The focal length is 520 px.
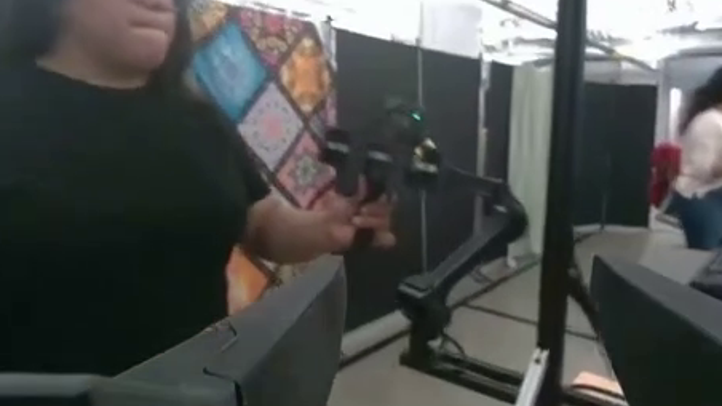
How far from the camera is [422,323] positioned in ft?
3.019

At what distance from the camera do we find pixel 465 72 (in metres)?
3.570

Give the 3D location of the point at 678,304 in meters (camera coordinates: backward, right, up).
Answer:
(-0.075, 0.049, -0.016)

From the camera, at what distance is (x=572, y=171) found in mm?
715

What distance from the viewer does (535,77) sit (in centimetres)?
412.2

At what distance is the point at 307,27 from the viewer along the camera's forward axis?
2.465 meters

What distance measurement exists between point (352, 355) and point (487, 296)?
1269 millimetres

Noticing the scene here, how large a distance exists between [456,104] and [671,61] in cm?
239.3

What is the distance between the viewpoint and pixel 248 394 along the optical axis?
0.063m

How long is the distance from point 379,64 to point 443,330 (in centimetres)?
220.6

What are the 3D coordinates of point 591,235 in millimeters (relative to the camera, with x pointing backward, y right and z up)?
(-4866, 2265, -323)

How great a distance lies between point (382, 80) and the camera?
2943 mm

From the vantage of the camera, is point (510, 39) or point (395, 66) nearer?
point (395, 66)

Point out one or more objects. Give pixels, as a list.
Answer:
- person (71, 151)

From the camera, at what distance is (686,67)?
14.112 feet

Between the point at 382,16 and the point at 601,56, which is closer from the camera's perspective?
the point at 382,16

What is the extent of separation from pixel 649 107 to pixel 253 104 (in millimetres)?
3946

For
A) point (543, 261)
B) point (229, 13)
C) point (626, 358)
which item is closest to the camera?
point (626, 358)
